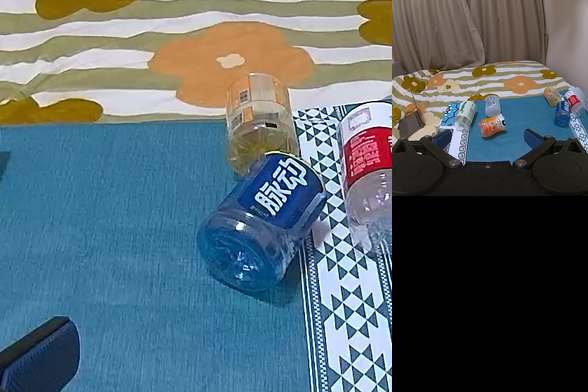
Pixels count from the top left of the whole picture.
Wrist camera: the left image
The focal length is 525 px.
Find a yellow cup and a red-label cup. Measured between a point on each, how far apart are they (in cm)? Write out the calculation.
Yellow cup: at (259, 118), depth ≈ 42.2 cm
Red-label cup: at (381, 177), depth ≈ 37.4 cm
Difference in the image plane ≈ 10.2 cm
Depth difference = 42.2 − 37.4 = 4.8 cm
Straight-line distance = √(difference in the image plane² + depth difference²) = √(10.2² + 4.8²) = 11.3 cm
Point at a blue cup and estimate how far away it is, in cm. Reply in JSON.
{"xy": [262, 219], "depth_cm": 34.0}
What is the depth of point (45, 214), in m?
0.425
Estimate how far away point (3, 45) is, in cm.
101.9
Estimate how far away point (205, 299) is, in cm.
36.9
